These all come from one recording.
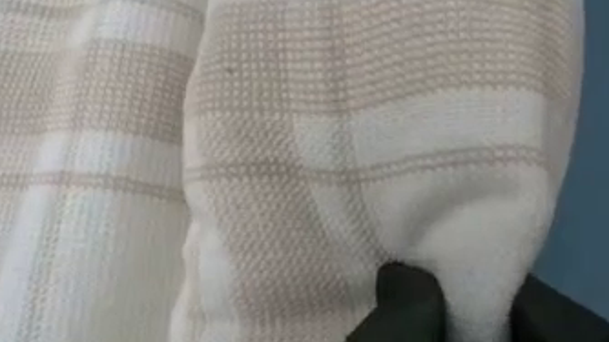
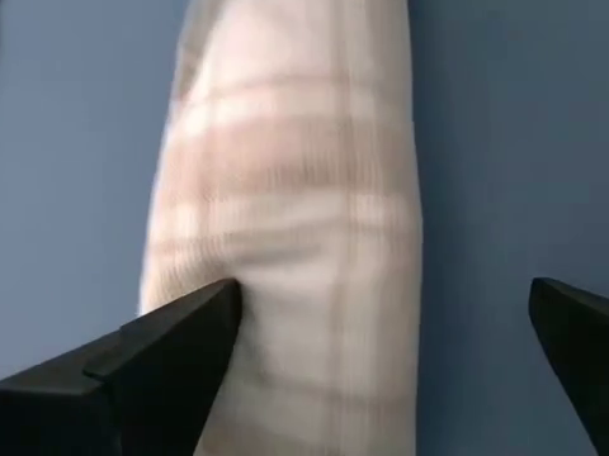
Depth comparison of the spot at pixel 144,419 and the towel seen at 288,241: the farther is the towel seen at 288,241.
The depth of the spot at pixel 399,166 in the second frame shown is 0.112 m.
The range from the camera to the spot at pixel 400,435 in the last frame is 0.100 m.
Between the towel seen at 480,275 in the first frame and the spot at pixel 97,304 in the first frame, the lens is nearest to the towel seen at 480,275 in the first frame.
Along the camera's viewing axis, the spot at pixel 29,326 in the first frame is 0.129 m out.
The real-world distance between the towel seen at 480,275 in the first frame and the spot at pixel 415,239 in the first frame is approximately 0.015 m.
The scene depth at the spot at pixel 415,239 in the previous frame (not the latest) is 0.101 m.
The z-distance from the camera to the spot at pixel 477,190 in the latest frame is 0.127 m.
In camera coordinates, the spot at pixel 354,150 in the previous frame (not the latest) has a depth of 0.110 m.
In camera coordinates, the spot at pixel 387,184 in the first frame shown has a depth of 0.105 m.
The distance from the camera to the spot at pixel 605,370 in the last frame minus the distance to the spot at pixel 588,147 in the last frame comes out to -0.038 m.
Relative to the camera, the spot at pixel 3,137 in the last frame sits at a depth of 0.382 m.
